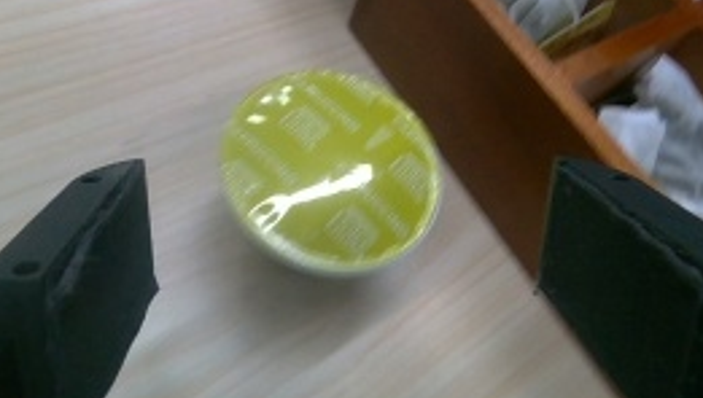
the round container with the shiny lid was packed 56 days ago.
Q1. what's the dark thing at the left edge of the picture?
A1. a black gripper finger

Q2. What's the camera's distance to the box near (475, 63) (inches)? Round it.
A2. 6

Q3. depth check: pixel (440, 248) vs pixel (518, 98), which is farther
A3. pixel (440, 248)

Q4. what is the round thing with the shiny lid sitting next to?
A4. it's next to a brown wooden box with compartments.

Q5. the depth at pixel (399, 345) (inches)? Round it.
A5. 6

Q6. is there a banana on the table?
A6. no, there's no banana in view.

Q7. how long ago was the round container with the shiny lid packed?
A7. it was packed 56 days ago.

